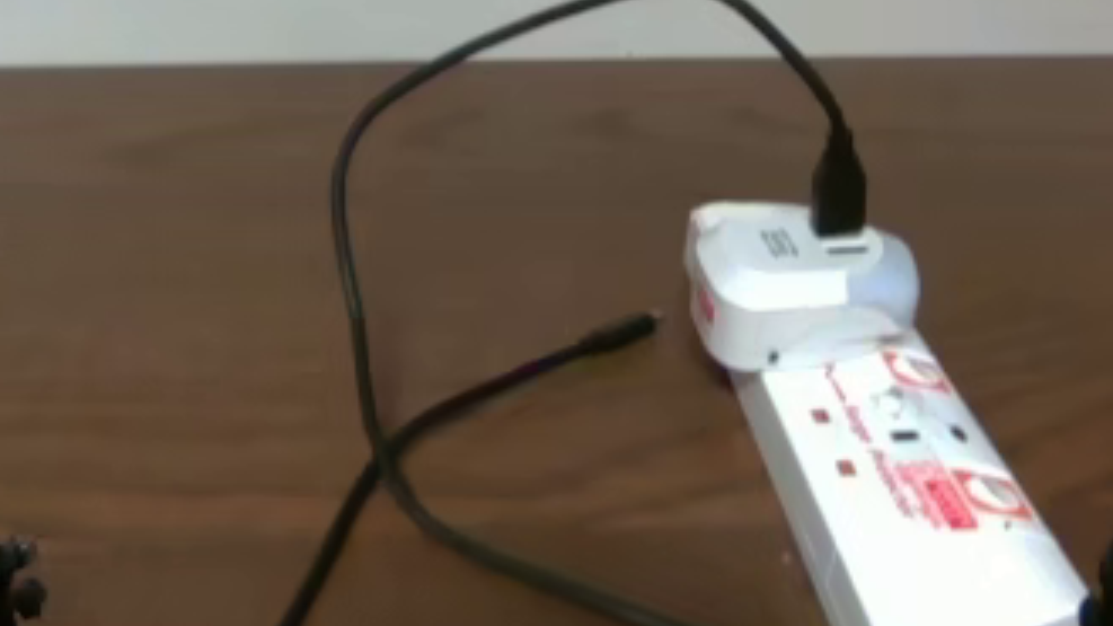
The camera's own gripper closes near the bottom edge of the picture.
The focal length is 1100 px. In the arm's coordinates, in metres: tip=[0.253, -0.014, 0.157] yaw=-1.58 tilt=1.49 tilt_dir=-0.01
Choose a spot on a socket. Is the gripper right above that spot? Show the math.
Socket: at (918, 502)
Spot straight below the gripper: below the picture
Error right in the picture ~ 0.105 m
Error up in the picture ~ 0.157 m
Picture right, in the arm's axes = (cos(yaw), sin(yaw)) = (cos(-1.58), sin(-1.58)) = (-0.009, -1.000)
Picture up, in the arm's axes = (-sin(yaw), cos(yaw)) = (1.000, -0.009)
Move = error right * picture right + error up * picture up = 0.105 * (-0.009, -1.000) + 0.157 * (1.000, -0.009) = (0.156, -0.106) m
Goal = tip + move = (0.253, -0.014) + (0.156, -0.106) = (0.409, -0.120) m
Distance to move = sqrt(0.156**2 + (-0.106)**2) = 0.189 m
Lined up (within 0.02 m)? 0.189 >= 0.02, so no
